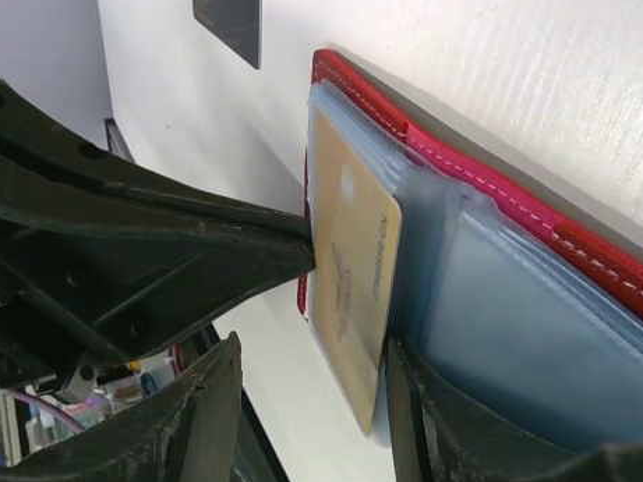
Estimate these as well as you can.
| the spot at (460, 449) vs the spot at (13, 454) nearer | the spot at (460, 449) |
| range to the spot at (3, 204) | 6 inches |
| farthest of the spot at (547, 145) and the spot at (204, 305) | the spot at (204, 305) |
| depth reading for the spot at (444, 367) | 5 inches |
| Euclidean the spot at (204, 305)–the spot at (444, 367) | 4 inches |
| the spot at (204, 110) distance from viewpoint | 12 inches |
